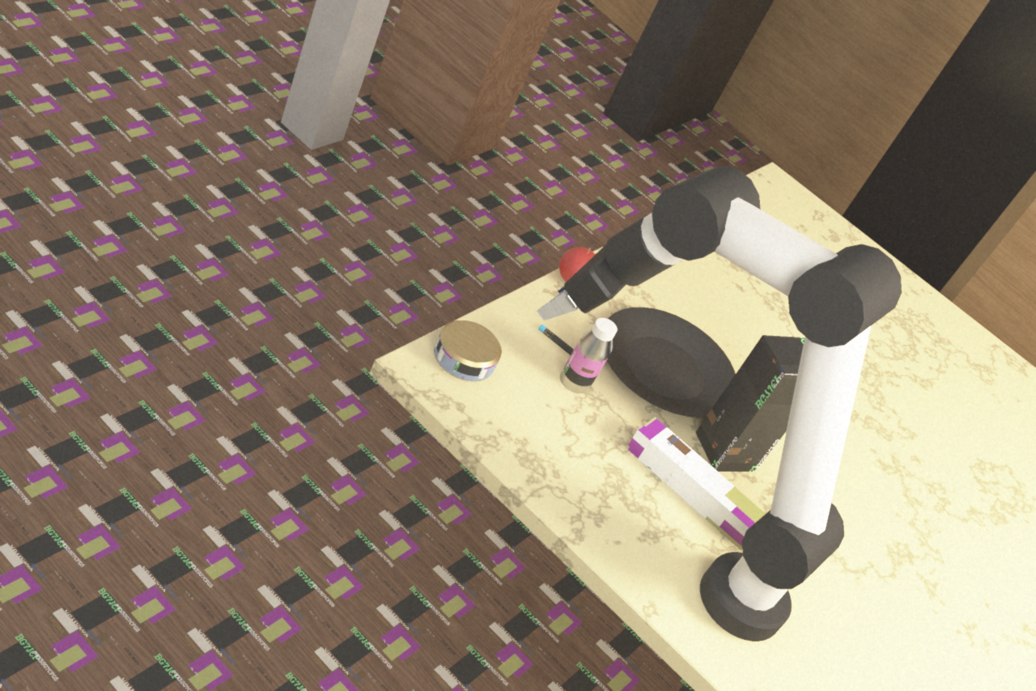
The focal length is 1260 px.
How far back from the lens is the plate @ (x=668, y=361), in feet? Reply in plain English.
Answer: Roughly 5.9 feet.
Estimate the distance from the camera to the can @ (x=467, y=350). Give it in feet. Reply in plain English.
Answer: The depth is 5.3 feet.
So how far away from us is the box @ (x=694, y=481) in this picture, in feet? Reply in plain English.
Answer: It's 5.3 feet away.
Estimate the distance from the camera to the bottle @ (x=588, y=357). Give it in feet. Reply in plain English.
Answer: It's 5.4 feet away.
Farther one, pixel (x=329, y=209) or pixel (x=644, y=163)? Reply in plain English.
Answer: Pixel (x=644, y=163) is further.
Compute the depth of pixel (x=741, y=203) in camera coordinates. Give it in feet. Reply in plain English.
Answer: Depth: 4.4 feet.
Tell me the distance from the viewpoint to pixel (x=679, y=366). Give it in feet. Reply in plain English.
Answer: It's roughly 5.9 feet from the lens.
